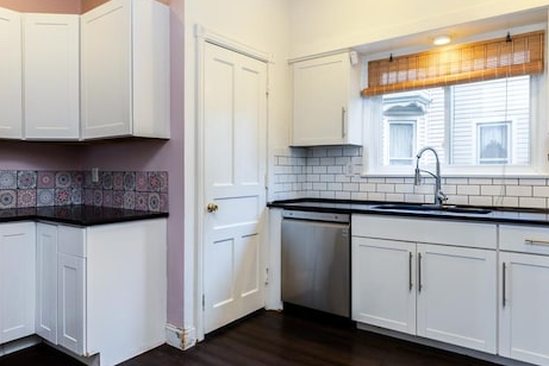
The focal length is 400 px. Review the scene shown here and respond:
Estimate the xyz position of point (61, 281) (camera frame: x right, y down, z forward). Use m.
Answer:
(-1.32, 0.61, 2.39)

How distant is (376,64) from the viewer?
140 inches

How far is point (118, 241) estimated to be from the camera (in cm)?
242

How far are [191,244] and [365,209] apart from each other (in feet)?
4.11

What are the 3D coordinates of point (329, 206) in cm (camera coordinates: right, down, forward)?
(43, 18, 327)

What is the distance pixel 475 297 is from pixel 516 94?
1.51m

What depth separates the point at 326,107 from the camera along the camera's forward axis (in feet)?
11.5

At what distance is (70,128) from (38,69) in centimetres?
46

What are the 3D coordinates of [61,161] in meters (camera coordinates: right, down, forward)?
(-1.83, -0.19, 3.30)

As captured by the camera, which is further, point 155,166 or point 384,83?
point 384,83

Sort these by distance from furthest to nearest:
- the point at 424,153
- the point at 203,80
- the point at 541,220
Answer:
the point at 424,153 > the point at 203,80 > the point at 541,220

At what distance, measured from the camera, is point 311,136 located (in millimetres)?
3580

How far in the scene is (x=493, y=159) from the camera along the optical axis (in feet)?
10.3

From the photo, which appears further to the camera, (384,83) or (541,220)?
(384,83)

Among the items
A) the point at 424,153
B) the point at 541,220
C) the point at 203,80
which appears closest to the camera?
the point at 541,220

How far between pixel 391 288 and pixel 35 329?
7.94 feet

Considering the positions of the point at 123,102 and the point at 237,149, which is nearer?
the point at 123,102

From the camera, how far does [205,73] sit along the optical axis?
2.80 m

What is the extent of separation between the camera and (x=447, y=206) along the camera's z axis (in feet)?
10.4

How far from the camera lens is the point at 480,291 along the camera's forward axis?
8.40ft

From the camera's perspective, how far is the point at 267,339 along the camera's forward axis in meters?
2.83

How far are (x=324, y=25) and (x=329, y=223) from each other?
5.65ft

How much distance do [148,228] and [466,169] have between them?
7.88ft
